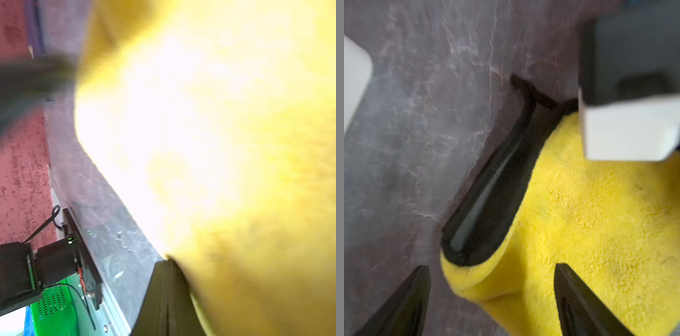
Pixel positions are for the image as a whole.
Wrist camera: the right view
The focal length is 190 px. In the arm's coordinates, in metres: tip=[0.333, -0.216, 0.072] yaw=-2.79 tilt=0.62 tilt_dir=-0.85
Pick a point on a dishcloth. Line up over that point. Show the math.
Dishcloth: at (603, 220)
Where the gripper would land: (505, 249)
Offset right in the picture ≈ 0.065 m
Offset up in the picture ≈ 0.019 m
Picture right, in the arm's axes = (cos(yaw), sin(yaw)) = (cos(-2.79), sin(-2.79)) = (-0.939, -0.344)
Picture up, in the arm's axes = (-sin(yaw), cos(yaw)) = (0.344, -0.939)
Move = offset right × picture right + offset up × picture up = 0.065 × (-0.939, -0.344) + 0.019 × (0.344, -0.939) = (-0.054, -0.040) m
Target = tip + move = (0.333, -0.216) + (-0.054, -0.040) = (0.279, -0.256) m
Distance to move = √((-0.054)² + (-0.040)²) = 0.067 m
Lined up before the move (within 0.02 m)? 0.067 ≥ 0.02, so no
